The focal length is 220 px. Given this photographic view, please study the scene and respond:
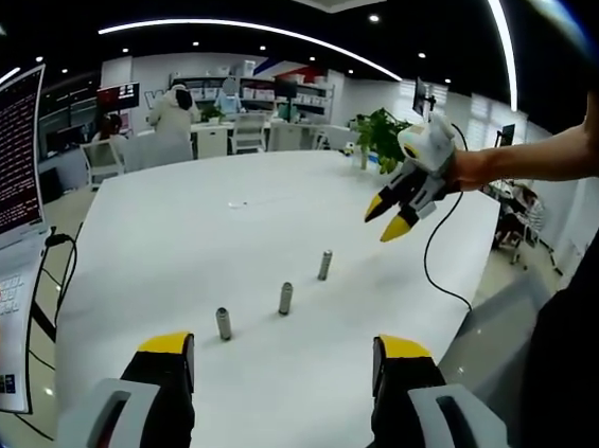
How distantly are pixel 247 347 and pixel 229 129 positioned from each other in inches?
122.29

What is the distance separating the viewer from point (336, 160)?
1.283m

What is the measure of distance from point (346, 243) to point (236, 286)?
263 millimetres

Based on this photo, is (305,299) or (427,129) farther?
(305,299)

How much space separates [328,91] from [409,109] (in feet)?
8.418

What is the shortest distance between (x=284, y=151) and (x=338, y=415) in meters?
1.314

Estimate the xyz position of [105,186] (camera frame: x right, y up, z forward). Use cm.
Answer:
(-81.4, 17.2, 67.6)

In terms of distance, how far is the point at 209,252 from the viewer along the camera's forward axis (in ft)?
1.349

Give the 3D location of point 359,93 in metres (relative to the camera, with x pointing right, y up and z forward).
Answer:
(2.016, 4.288, 6.287)

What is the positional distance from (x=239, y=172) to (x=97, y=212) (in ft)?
1.885

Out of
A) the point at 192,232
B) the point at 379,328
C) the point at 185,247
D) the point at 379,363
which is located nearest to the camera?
the point at 379,363

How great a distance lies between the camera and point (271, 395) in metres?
0.197

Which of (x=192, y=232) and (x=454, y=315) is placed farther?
(x=192, y=232)

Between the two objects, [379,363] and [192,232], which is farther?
[192,232]

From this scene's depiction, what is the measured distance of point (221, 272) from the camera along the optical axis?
36.7 cm

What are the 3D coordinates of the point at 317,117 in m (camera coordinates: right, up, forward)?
(0.580, 3.302, 6.347)

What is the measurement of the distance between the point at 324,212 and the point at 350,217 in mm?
73

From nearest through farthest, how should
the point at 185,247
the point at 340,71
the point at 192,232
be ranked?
the point at 185,247 < the point at 192,232 < the point at 340,71

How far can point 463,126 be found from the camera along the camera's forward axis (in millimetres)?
3955

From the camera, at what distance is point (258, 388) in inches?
8.01

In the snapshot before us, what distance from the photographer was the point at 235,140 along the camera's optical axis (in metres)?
2.882

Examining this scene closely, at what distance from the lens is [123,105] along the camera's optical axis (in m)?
2.026

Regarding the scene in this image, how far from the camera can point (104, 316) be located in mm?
228
